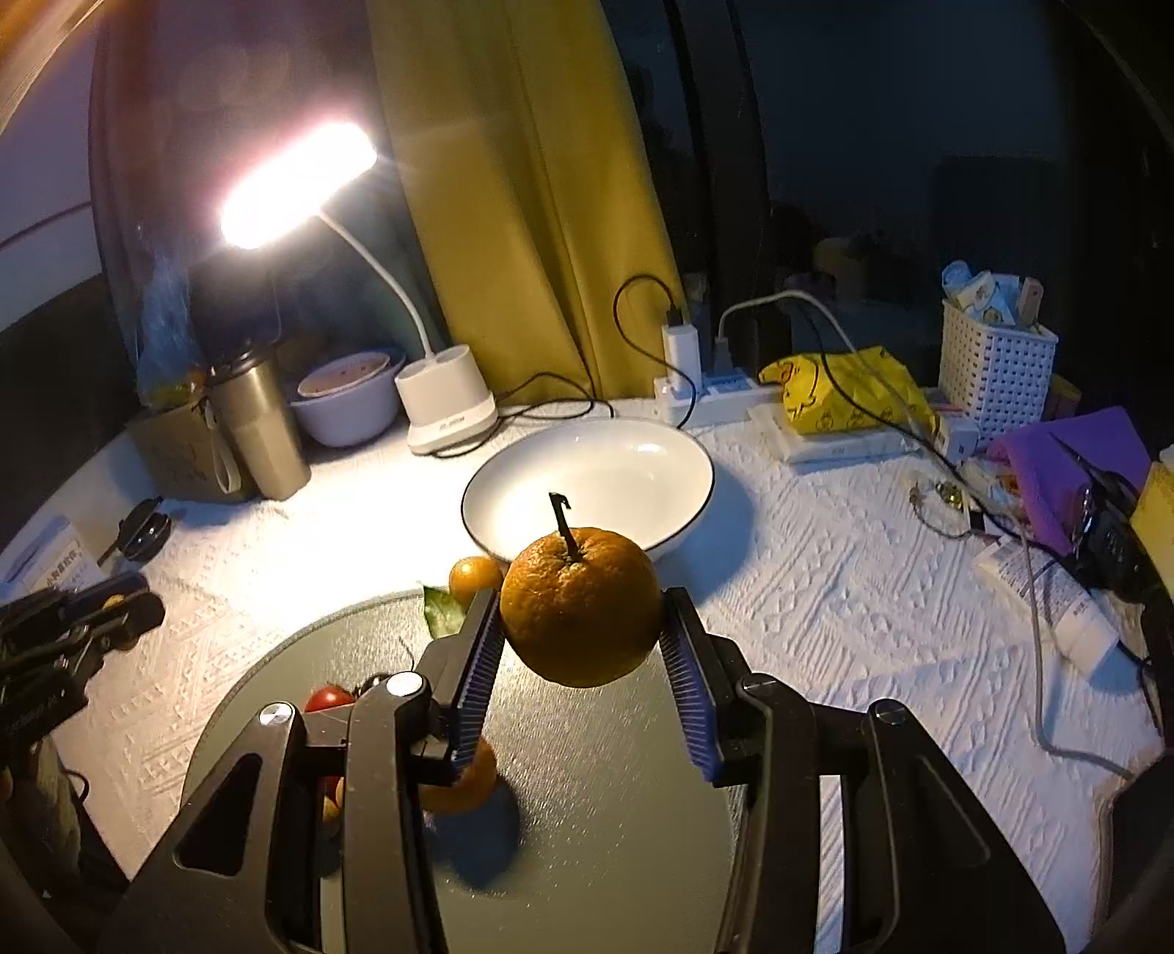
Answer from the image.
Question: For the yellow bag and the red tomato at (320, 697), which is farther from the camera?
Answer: The more distant is the yellow bag.

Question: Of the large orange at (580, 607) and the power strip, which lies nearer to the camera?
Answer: Pretty sure it's the large orange.

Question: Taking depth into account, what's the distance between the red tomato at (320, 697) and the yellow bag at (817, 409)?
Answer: About 37.3 centimeters.

